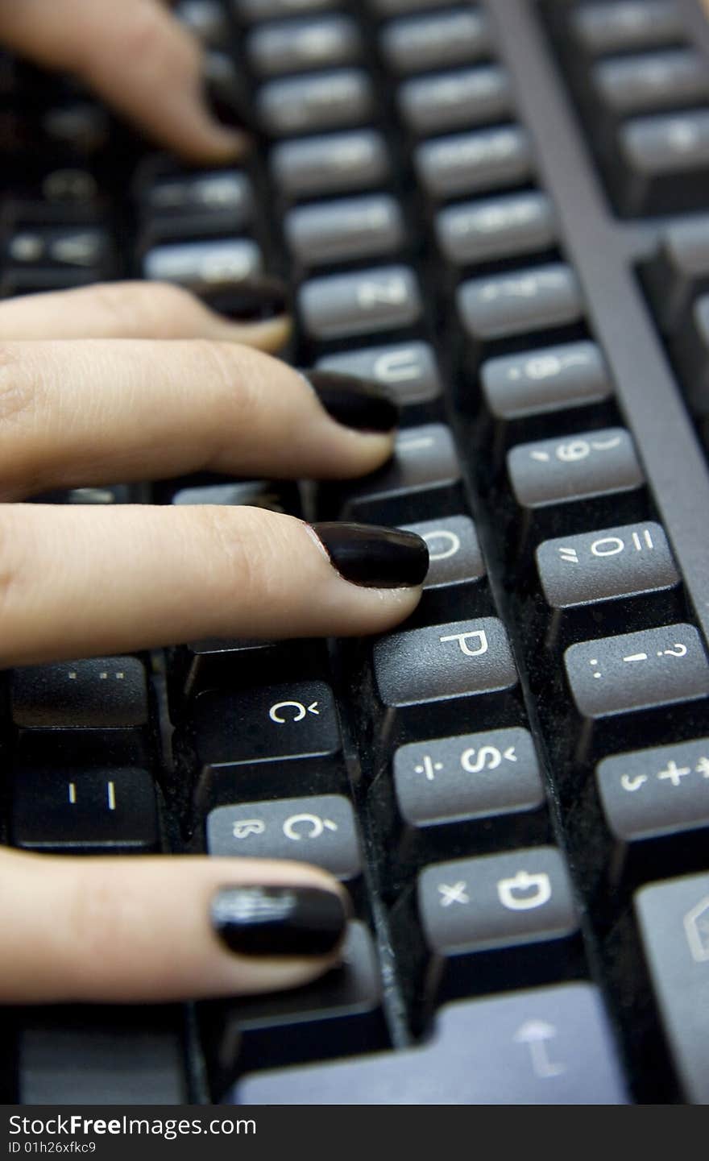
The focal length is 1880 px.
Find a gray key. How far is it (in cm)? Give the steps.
Pixel: (474, 1060)
Opposite edges: (231, 1095), (611, 1039)
Size in the image = √((611 − 231)² + (1095 − 1039)²) = 384 px
True size ≈ 3.4 cm
Distance from the camera = focal length × true size / size in the image = 1880 × 3.4 / 384 = 16.6 cm
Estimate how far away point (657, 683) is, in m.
0.184
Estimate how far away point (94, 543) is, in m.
0.190
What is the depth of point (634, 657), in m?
0.186
